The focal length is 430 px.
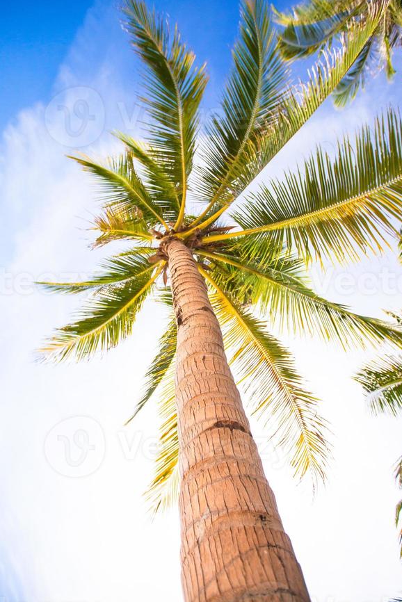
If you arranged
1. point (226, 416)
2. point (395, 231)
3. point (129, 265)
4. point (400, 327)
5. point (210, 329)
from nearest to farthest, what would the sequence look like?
1. point (226, 416)
2. point (210, 329)
3. point (395, 231)
4. point (400, 327)
5. point (129, 265)

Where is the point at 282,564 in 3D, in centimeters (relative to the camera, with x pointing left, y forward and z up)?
(-32, 174, -105)

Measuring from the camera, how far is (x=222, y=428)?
2511 mm

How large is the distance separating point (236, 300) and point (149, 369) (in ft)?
5.54

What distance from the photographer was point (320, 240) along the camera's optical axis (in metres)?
5.22

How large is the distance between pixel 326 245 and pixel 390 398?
3950mm

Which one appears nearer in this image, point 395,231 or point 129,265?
point 395,231

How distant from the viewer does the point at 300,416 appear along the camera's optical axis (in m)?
6.26

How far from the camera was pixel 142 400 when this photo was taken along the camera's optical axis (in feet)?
20.9

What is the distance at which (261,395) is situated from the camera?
6.37 m

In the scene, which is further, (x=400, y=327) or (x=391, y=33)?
(x=391, y=33)

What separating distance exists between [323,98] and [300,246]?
1.73m

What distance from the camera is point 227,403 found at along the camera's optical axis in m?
2.74

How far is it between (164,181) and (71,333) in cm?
251

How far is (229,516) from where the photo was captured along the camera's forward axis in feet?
6.41

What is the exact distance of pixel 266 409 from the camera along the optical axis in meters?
6.31

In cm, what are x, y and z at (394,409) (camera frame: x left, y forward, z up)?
(-342, 769, -191)

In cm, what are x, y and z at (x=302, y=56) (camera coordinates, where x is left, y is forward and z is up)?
(-272, 1142, 653)

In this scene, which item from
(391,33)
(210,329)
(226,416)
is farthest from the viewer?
(391,33)

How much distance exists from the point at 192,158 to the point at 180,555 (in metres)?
5.11

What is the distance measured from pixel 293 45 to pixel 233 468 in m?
10.7

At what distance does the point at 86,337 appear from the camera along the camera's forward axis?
6.29m

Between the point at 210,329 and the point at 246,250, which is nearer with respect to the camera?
the point at 210,329
